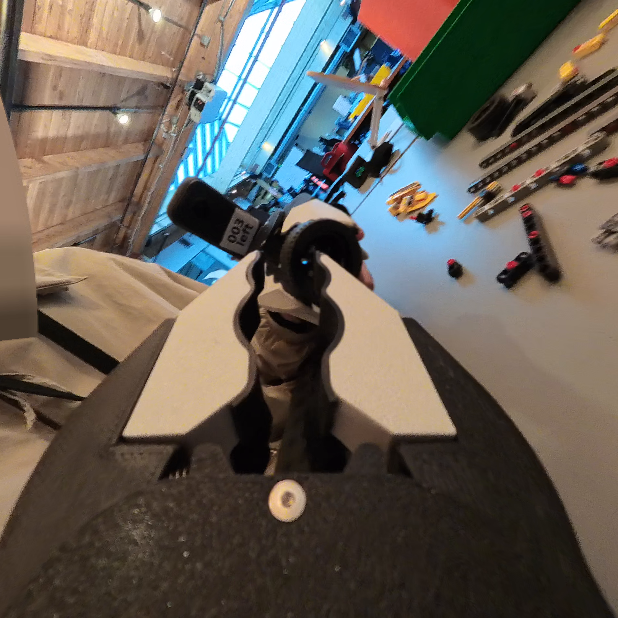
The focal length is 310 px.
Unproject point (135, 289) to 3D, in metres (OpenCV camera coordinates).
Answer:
(-0.208, -0.025, 0.356)

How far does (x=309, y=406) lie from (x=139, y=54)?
5.05m

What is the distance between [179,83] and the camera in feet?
13.81

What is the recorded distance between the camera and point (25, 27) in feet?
7.42

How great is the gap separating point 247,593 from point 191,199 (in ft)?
0.86

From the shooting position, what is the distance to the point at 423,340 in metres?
0.09

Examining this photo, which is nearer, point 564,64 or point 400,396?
point 400,396

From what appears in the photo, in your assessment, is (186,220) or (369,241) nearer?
(186,220)

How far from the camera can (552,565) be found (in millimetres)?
51

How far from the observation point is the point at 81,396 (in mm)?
256

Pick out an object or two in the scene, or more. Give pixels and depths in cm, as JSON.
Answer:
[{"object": "wheel", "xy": [294, 251], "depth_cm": 15.6}, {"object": "green bin", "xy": [503, 28], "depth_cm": 36.4}]

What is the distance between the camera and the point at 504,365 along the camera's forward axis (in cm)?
16.8

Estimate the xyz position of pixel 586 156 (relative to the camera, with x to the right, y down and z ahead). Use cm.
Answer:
(17.7, -9.9, 20.0)

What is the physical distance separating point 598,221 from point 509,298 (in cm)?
5.7

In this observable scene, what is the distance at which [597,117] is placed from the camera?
0.22 m

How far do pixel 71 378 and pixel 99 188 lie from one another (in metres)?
5.41

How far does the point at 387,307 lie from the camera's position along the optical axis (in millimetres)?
100
